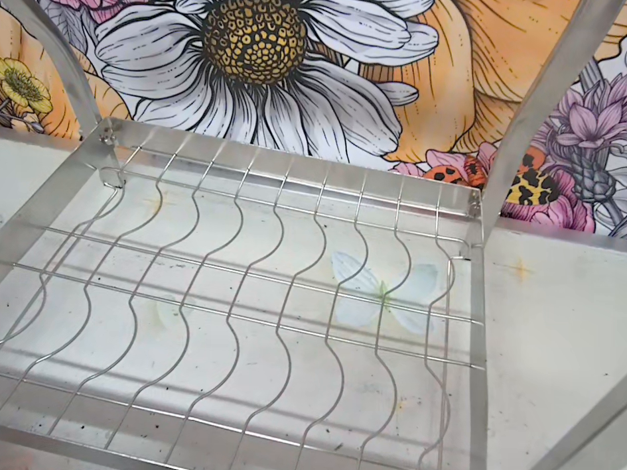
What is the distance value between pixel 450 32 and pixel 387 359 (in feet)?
0.90

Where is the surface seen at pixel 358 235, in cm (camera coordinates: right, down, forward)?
(4.7, 0.4, 45.9)

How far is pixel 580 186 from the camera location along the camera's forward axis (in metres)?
0.47

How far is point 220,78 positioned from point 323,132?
116 mm

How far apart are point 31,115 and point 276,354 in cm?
43.9

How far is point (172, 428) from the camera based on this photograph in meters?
0.32

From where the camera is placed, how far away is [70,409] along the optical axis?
12.97 inches

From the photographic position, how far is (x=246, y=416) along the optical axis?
0.32 m

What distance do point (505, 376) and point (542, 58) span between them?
0.871 feet

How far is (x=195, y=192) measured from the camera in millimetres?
478

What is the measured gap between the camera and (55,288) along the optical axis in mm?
407

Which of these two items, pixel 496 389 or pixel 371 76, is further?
pixel 371 76

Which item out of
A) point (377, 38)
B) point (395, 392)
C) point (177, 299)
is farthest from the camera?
point (377, 38)

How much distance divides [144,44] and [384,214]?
0.947ft

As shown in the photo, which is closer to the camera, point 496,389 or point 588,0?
point 588,0

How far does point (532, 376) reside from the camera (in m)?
0.35

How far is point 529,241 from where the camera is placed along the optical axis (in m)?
0.46

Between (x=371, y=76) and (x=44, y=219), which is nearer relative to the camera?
(x=44, y=219)

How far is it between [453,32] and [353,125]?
128 millimetres

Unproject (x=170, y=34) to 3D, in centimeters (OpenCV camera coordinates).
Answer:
(-13.6, -17.7, 47.5)

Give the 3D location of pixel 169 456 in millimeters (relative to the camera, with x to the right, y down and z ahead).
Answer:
(-101, 147, 305)

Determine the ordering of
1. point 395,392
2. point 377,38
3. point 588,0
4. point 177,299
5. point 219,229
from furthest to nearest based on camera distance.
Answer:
point 219,229 → point 377,38 → point 177,299 → point 395,392 → point 588,0

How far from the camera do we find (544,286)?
420 mm
